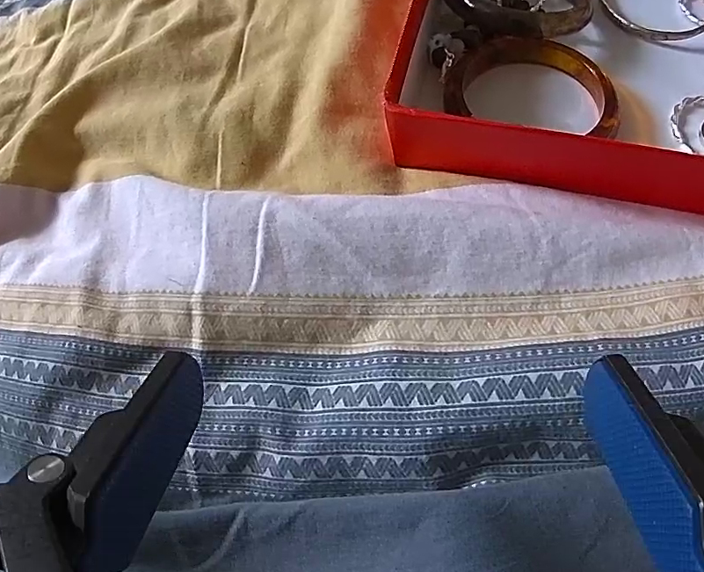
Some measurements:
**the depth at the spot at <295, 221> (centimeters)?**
Around 18.9 cm.

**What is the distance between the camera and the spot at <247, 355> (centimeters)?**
Roughly 18.2 cm from the viewpoint.

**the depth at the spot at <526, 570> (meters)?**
Roughly 0.129 m.

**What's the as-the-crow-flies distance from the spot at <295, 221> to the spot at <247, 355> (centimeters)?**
That's roughly 4.9 cm.

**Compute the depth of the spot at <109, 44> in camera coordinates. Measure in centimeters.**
It's 27.3 cm away.

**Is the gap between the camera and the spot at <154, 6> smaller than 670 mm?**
Yes.

